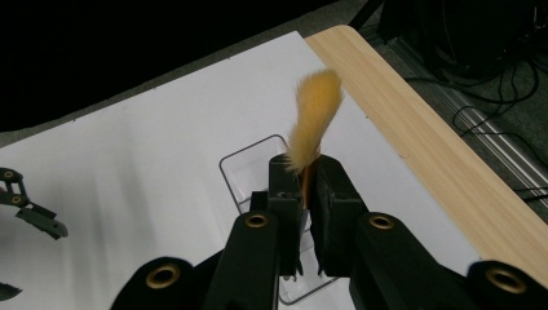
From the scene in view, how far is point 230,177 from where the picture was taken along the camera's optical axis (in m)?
0.246

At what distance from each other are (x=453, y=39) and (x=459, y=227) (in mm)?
1239

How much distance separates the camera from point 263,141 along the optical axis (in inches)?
10.00

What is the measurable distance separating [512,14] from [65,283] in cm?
147.5

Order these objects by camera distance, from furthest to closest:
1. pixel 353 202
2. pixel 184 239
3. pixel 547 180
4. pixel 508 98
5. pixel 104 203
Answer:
1. pixel 508 98
2. pixel 547 180
3. pixel 104 203
4. pixel 184 239
5. pixel 353 202

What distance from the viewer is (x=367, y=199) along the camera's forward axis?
0.328 meters

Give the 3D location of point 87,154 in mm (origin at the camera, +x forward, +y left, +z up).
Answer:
(384, 256, 1)

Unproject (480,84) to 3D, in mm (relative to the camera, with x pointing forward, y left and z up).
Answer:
(1300, -963, 328)

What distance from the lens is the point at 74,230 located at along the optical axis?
1.102 ft

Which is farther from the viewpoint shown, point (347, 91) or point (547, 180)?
point (547, 180)

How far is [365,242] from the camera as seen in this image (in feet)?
0.210

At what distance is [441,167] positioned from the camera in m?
0.366

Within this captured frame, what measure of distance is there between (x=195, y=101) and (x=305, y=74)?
0.556 ft

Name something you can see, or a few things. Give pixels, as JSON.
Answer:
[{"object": "brush", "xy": [313, 113]}]

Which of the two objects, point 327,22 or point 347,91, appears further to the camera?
point 327,22

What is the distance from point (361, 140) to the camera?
1.198 feet

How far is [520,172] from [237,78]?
1.235 metres

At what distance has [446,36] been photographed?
124.7 centimetres
